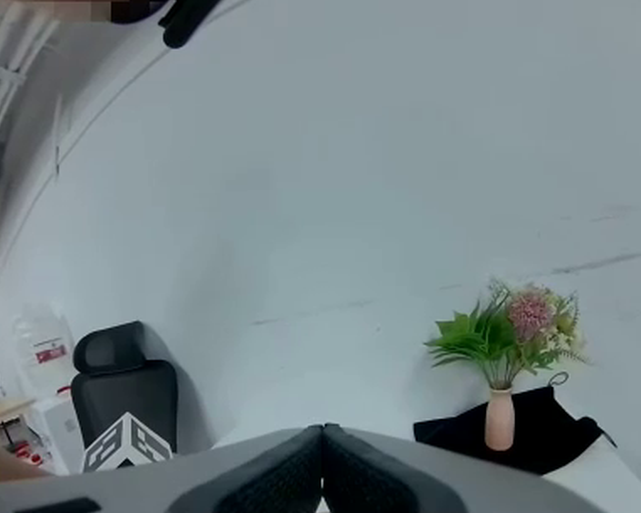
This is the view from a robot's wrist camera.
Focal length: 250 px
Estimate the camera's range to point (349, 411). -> 21.2 inches
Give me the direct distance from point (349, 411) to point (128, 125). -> 49.2 inches
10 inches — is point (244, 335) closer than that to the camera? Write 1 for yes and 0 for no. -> 0
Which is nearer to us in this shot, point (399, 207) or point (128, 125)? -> Point (399, 207)
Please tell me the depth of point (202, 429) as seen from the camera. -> 26.6 inches
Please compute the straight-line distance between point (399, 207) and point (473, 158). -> 7.6 inches
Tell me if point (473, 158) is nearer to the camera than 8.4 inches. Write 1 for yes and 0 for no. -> 0
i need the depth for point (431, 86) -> 20.3 inches
